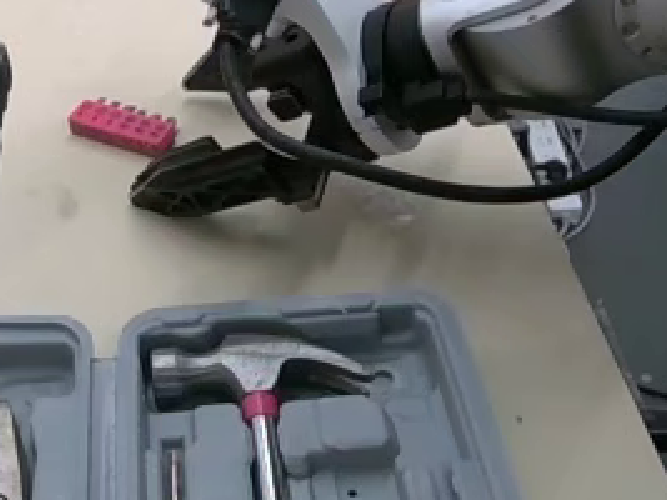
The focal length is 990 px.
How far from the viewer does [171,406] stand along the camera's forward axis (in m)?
0.35

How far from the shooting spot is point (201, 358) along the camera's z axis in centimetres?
34.7

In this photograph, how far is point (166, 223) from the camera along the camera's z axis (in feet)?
1.43

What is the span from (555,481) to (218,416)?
0.379ft

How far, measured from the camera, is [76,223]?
435mm

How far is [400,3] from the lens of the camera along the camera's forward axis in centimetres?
36.3

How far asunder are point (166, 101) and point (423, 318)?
0.21 m

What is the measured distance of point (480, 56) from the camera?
34.2 cm

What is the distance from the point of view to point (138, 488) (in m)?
0.31

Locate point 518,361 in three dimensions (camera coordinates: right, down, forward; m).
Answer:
(0.070, 0.041, 0.382)

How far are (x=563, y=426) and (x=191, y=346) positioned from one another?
13.5cm

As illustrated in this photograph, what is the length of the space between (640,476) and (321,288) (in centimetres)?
14.0

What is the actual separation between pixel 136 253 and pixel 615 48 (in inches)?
8.42

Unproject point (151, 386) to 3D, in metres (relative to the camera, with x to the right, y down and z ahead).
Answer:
(-0.064, 0.047, 0.347)

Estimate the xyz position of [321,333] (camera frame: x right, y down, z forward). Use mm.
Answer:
(-5, 30, 365)

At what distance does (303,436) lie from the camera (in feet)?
1.09

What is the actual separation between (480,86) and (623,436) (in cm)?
13.3

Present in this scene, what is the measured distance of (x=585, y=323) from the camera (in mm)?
397
